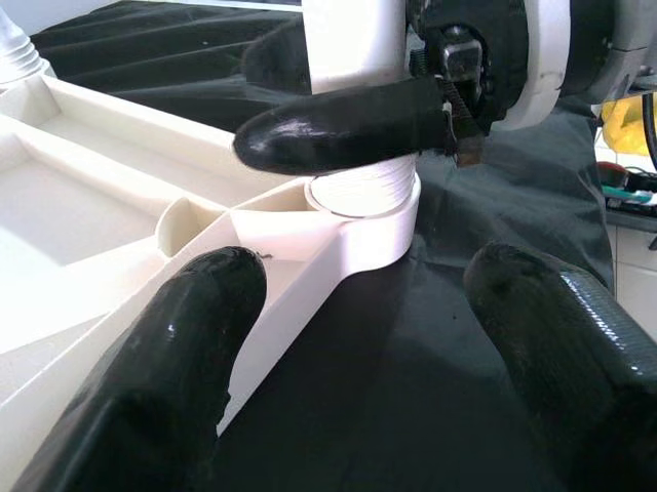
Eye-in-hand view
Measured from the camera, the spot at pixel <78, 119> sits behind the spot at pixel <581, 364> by 27 cm.
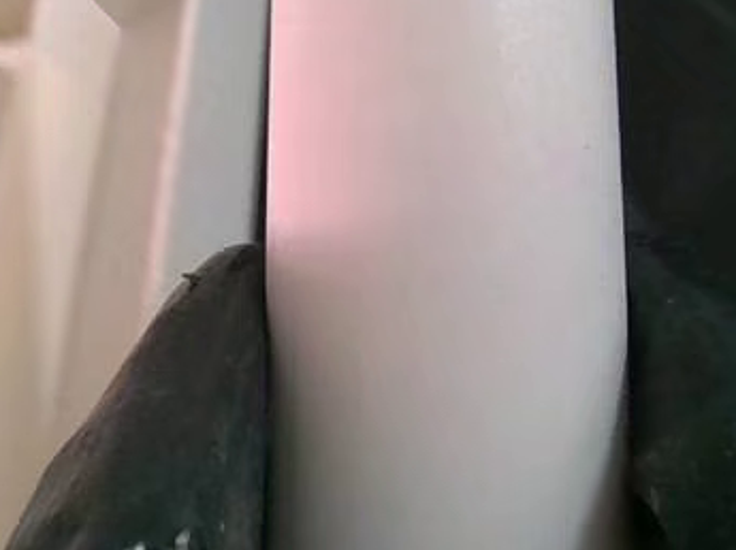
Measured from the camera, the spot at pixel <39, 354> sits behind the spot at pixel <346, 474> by 11 cm.
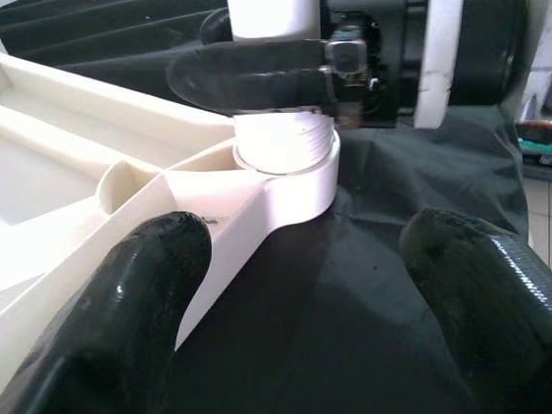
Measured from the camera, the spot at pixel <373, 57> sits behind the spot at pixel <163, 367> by 6 cm.
